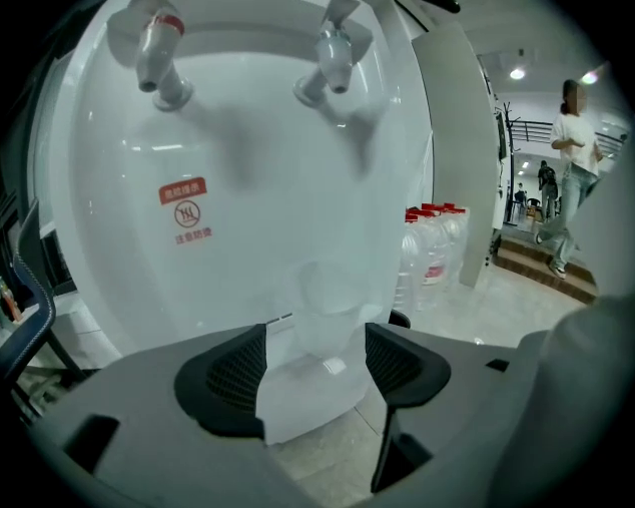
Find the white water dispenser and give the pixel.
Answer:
(247, 177)

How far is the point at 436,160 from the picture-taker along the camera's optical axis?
760mm

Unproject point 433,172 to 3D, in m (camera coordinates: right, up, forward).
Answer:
(0.791, 0.552, 0.807)

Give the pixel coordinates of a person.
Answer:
(568,147)

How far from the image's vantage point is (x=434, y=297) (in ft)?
2.23

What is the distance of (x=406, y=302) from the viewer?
0.50 meters

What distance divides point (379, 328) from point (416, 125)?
1367 millimetres

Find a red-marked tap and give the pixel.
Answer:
(158,57)

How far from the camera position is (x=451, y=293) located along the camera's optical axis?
0.73 metres

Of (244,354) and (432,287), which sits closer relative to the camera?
(244,354)

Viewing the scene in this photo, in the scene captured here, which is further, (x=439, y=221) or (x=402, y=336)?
(x=439, y=221)

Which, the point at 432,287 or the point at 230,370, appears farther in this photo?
the point at 432,287

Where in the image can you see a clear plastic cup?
(327,295)

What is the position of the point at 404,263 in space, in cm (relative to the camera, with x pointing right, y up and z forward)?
(27.7, -3.0, 44.5)

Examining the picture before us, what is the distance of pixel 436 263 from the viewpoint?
0.57 meters

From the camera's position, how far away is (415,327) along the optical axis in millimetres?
578

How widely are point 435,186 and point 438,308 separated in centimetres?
78.6

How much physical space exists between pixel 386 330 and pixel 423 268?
0.53 metres

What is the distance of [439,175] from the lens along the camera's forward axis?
778 millimetres

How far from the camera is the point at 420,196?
3.059 ft

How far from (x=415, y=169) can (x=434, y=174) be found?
149 mm
